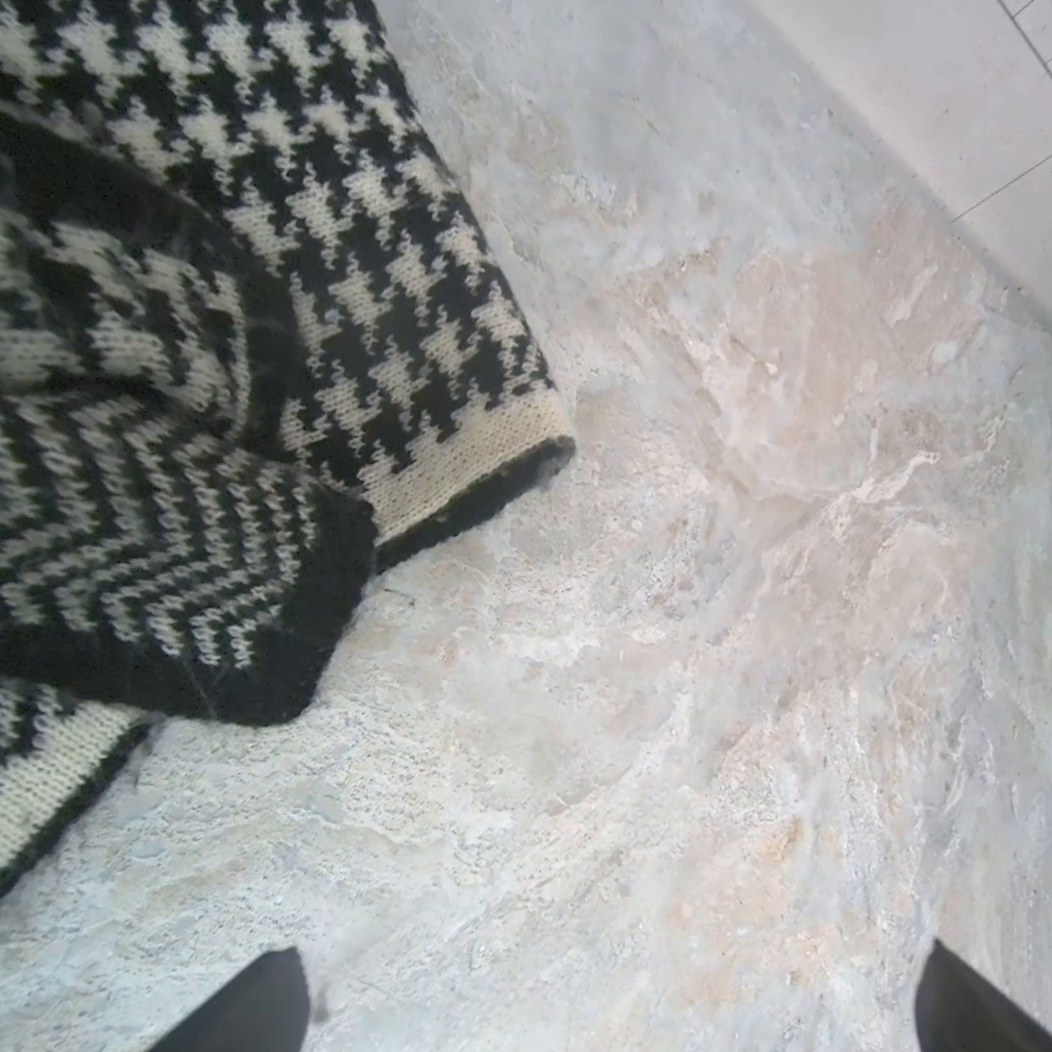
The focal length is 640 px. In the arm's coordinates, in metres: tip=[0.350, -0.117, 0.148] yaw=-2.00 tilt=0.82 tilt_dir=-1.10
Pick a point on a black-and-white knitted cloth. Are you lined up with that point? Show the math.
Black-and-white knitted cloth: at (130, 362)
Spot straight below the gripper: (383, 818)
Gap right in the picture: about -0.070 m
Gap up in the picture: about 0.103 m
Picture right, in the arm's axes = (cos(yaw), sin(yaw)) = (cos(-2.00), sin(-2.00)) = (-0.416, -0.909)
Picture up, in the arm's axes = (-sin(yaw), cos(yaw)) = (0.909, -0.416)
Move = gap right * picture right + gap up * picture up = -0.070 * (-0.416, -0.909) + 0.103 * (0.909, -0.416) = (0.123, 0.021) m
New position = tip + move = (0.350, -0.117) + (0.123, 0.021) = (0.473, -0.096) m
Distance to move = sqrt(0.123^2 + 0.021^2) = 0.125 m
Lined up (within 0.02 m)? 0.125 >= 0.02, so no
